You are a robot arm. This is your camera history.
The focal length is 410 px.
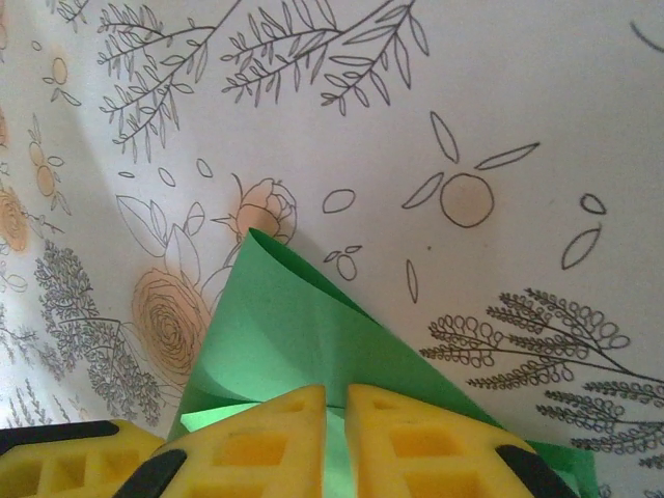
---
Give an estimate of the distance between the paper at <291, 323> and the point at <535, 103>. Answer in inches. It's about 2.5 inches.
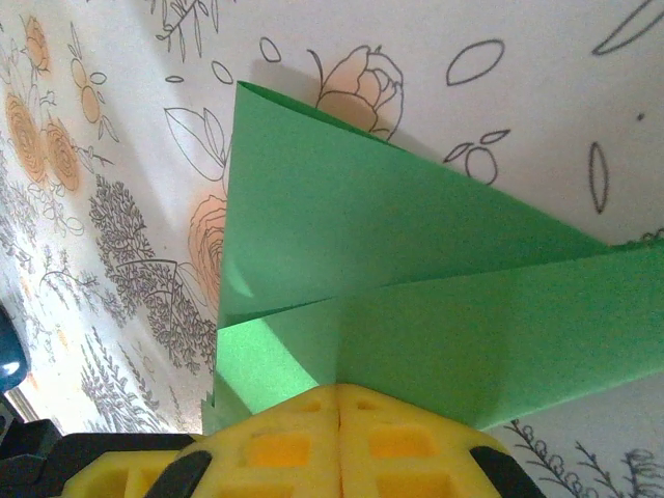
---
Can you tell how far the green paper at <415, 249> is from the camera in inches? Approximately 2.7 inches.
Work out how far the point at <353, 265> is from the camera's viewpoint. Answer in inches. Estimated at 3.0 inches.
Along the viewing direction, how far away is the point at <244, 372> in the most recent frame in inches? About 4.4 inches from the camera.
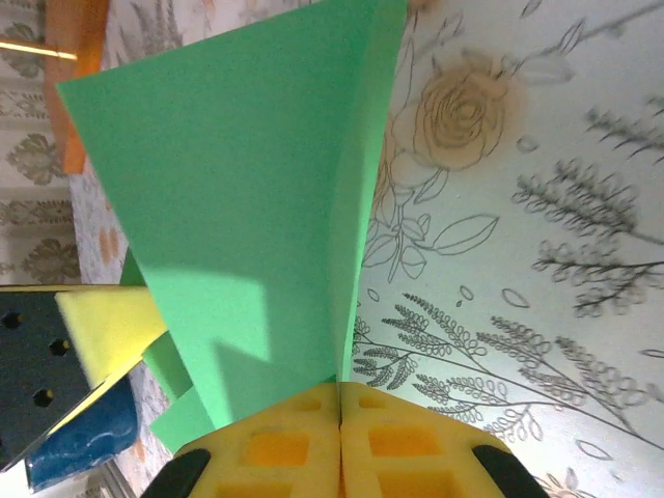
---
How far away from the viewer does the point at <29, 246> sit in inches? 21.0 inches or so.
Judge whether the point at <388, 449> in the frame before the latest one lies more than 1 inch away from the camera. yes
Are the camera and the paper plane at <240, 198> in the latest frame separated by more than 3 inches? yes
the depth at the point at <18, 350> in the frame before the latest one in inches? That's 13.9 inches.
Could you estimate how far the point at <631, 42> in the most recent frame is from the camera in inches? The camera is 3.0 inches from the point at <631, 42> in the most recent frame.
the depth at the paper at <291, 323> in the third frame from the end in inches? It's about 3.6 inches away.
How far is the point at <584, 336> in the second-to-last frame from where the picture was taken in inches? Its depth is about 2.2 inches.
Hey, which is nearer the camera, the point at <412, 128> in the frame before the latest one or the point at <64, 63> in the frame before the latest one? It's the point at <412, 128> in the frame before the latest one.
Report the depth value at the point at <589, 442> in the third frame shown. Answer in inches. Estimated at 3.6 inches.
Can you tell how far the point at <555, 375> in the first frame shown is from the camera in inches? Roughly 2.7 inches from the viewpoint.
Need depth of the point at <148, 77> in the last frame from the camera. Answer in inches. The point at <148, 77> in the last frame sits about 4.1 inches away.
